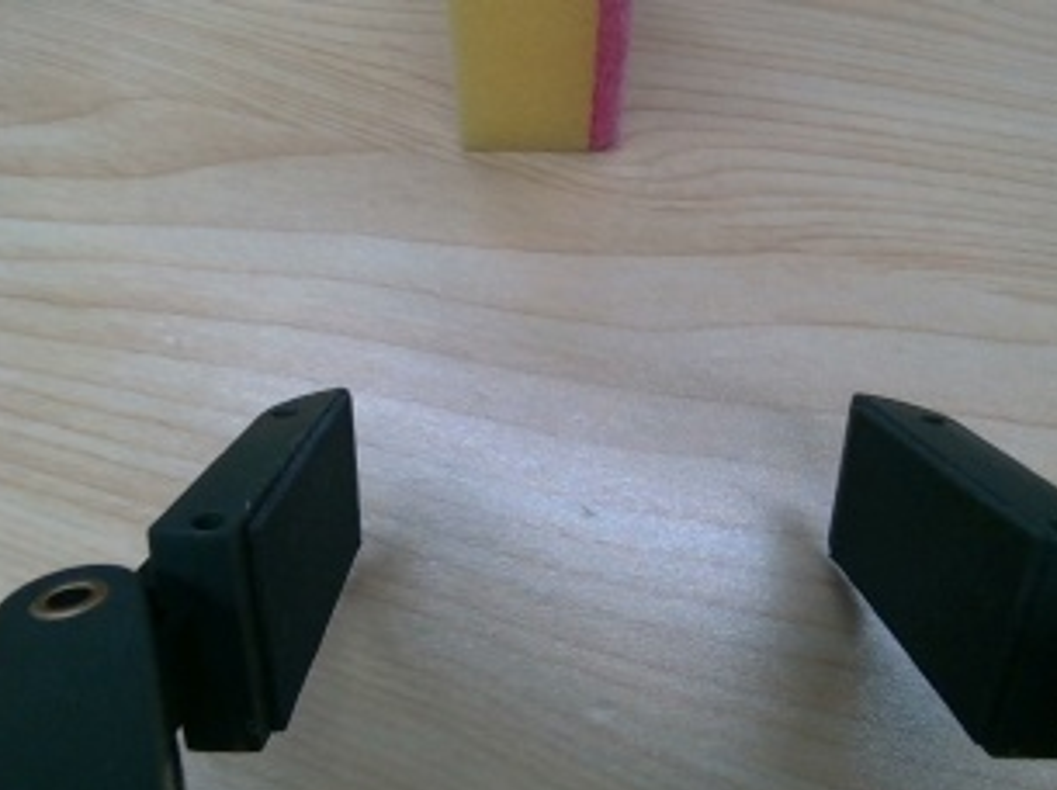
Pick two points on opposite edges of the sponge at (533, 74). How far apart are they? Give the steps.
Real span ≈ 2.9 cm
Edge pixels: (459, 74), (622, 74)
Span in the image = 622 − 459 = 163 px
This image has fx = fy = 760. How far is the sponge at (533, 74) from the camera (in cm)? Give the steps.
Distance from the camera = focal length × real span ÷ span in the image = 760 × 2.9 ÷ 163 = 13.5 cm
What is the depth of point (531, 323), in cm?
12.9
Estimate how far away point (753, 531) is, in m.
0.11
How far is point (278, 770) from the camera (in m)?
0.10
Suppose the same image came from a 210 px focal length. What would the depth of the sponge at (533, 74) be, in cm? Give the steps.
Distance from the camera = focal length × real span ÷ span in the image = 210 × 2.9 ÷ 163 = 3.7 cm
